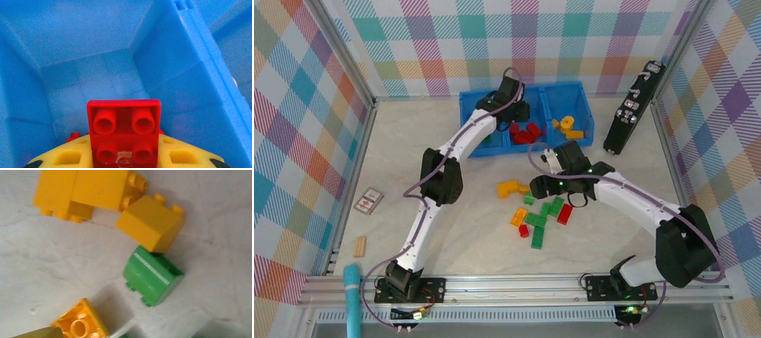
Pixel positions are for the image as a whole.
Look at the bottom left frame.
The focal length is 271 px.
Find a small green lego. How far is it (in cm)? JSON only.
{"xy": [152, 275], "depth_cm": 17.0}
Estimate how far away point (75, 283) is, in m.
0.22
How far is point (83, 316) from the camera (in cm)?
19.6
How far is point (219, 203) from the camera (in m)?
0.19
